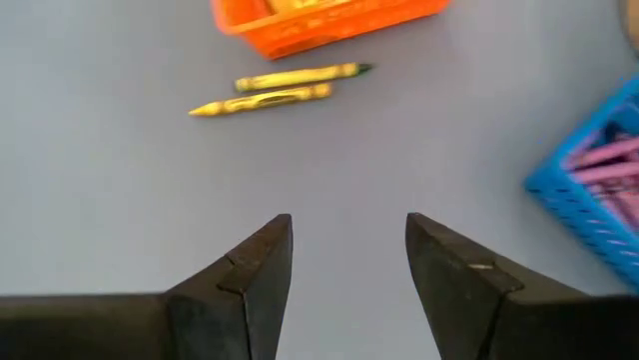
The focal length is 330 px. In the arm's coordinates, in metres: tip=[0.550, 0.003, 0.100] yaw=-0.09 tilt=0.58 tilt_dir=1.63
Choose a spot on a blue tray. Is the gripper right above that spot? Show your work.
Blue tray: at (604, 233)
Going straight down, the gripper lands at: (350, 241)
Error right in the picture ~ 0.124 m
Error up in the picture ~ 0.003 m
Picture right, in the arm's axes = (cos(yaw), sin(yaw)) = (cos(-0.09), sin(-0.09)) = (0.996, -0.090)
Picture up, in the arm's axes = (-sin(yaw), cos(yaw)) = (0.090, 0.996)
Move = error right * picture right + error up * picture up = 0.124 * (0.996, -0.090) + 0.003 * (0.090, 0.996) = (0.124, -0.008) m
Target = tip + move = (0.550, 0.003) + (0.124, -0.008) = (0.674, -0.005) m
Distance to move = sqrt(0.124**2 + (-0.008)**2) = 0.124 m
Lined up (within 0.02 m)? 0.124 >= 0.02, so no
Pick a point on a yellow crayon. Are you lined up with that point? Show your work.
Yellow crayon: at (318, 91)
Going straight down, the gripper lands at: (350, 241)
Error right in the picture ~ -0.020 m
Error up in the picture ~ 0.096 m
Picture right, in the arm's axes = (cos(yaw), sin(yaw)) = (cos(-0.09), sin(-0.09)) = (0.996, -0.090)
Picture up, in the arm's axes = (-sin(yaw), cos(yaw)) = (0.090, 0.996)
Move = error right * picture right + error up * picture up = -0.020 * (0.996, -0.090) + 0.096 * (0.090, 0.996) = (-0.011, 0.097) m
Target = tip + move = (0.550, 0.003) + (-0.011, 0.097) = (0.539, 0.100) m
Distance to move = sqrt((-0.011)**2 + 0.097**2) = 0.098 m
Lined up (within 0.02 m)? 0.098 >= 0.02, so no
